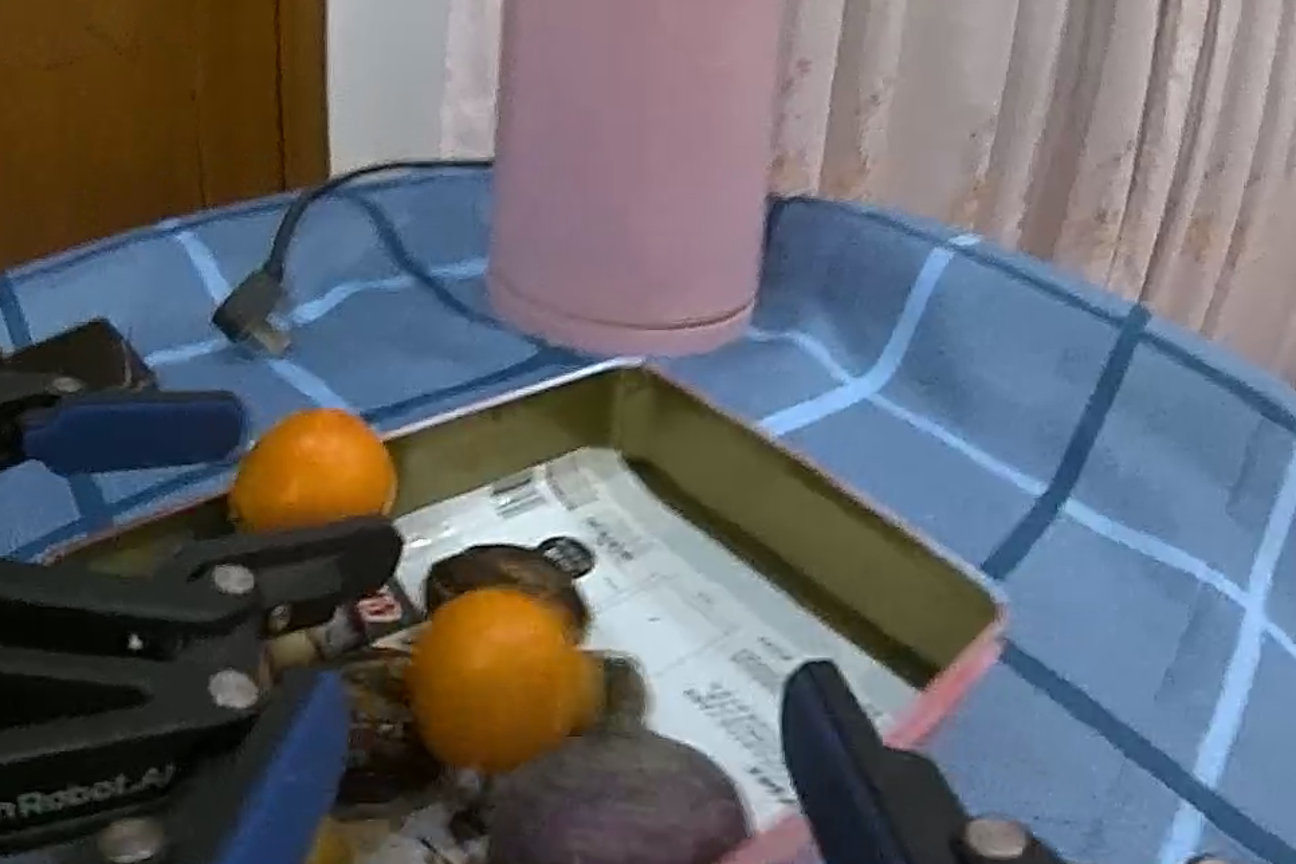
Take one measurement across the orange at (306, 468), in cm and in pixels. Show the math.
Real span ≈ 3.8 cm
Edges: (232, 481), (390, 454)
Apparent span = √((390 − 232)² + (481 − 454)²) = 160 px
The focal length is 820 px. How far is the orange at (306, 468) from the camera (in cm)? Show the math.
Distance = focal length × real span / apparent span = 820 × 3.8 / 160 = 19.5 cm
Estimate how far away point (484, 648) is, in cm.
16.5
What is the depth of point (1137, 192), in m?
1.129
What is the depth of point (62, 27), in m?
0.791
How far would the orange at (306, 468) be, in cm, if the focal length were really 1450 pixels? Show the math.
Distance = focal length × real span / apparent span = 1450 × 3.8 / 160 = 34.4 cm
